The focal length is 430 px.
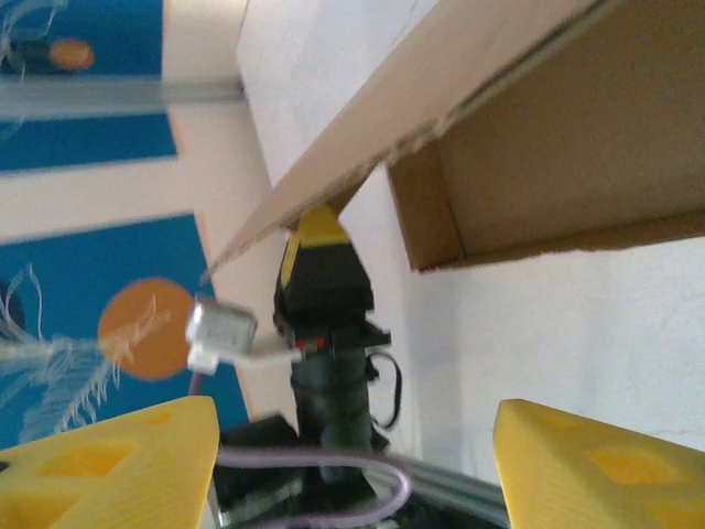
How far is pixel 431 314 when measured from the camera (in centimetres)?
42.6

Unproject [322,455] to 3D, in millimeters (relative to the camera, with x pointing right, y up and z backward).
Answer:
(-19, -129, -291)

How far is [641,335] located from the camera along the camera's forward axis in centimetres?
24.9

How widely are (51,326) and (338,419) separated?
562 millimetres

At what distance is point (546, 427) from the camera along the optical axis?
0.074 meters

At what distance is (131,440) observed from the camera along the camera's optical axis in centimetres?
6.9

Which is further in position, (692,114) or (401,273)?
(401,273)

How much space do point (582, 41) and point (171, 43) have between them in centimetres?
68.2

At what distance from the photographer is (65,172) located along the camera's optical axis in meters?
0.712

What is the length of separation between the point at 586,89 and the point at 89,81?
789 mm

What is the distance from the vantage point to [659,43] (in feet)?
0.688

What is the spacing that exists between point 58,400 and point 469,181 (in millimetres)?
654

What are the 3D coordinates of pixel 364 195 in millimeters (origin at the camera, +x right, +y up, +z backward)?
(16, 78, -494)

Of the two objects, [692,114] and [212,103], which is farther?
[212,103]

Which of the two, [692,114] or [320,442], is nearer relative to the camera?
[692,114]

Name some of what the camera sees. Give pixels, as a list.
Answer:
- raised cardboard panel [364, 143]

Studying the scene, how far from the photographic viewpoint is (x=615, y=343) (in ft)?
0.866

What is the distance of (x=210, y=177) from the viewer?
2.661ft
